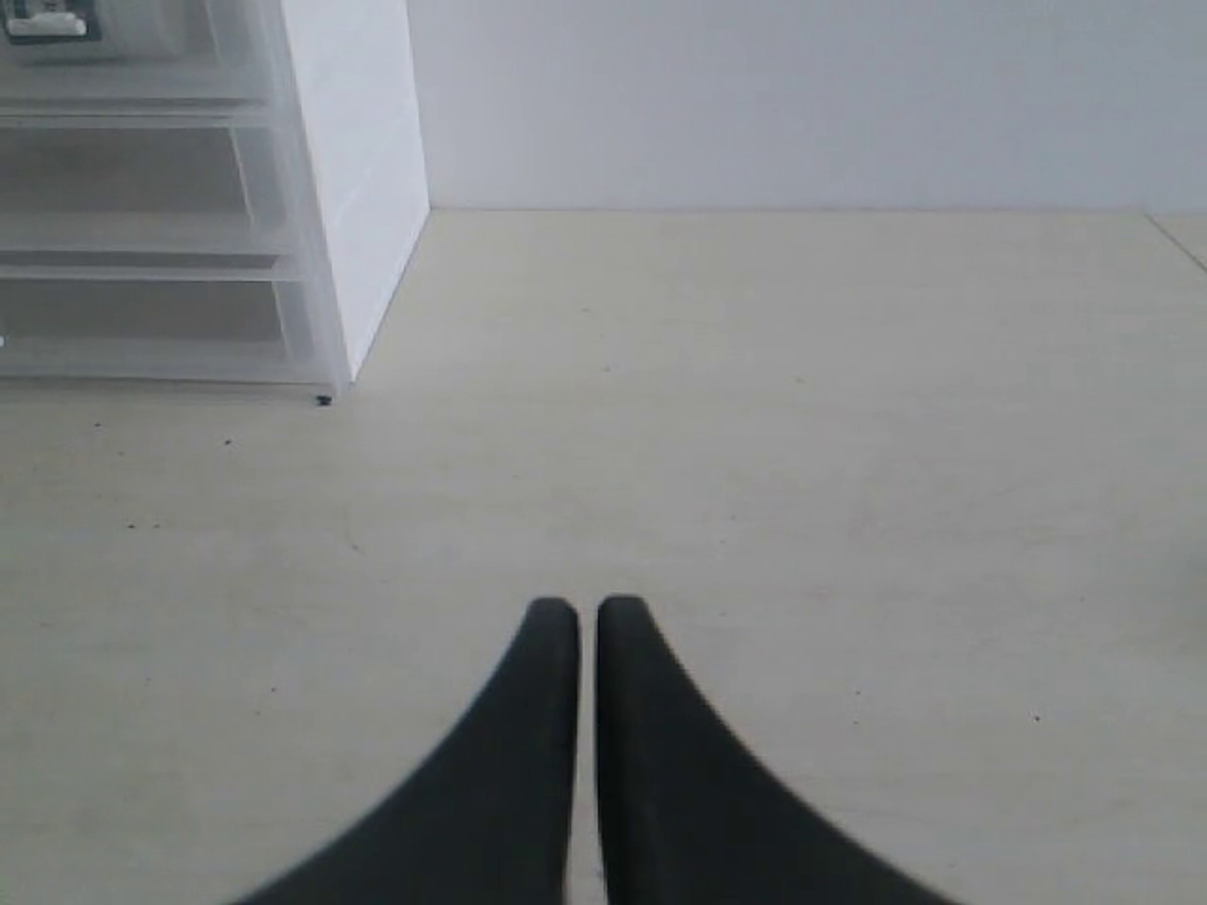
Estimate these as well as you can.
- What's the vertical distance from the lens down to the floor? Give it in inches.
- 10.6 inches
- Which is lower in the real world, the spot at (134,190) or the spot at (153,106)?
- The spot at (134,190)
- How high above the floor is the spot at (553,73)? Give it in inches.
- 3.9 inches
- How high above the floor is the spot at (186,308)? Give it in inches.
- 1.9 inches
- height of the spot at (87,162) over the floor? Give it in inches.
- 4.7 inches
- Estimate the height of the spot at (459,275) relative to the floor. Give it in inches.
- 0.0 inches
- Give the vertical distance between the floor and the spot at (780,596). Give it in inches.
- 0.0 inches
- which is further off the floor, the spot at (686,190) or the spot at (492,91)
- The spot at (492,91)
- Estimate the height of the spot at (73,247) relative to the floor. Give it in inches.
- 3.2 inches
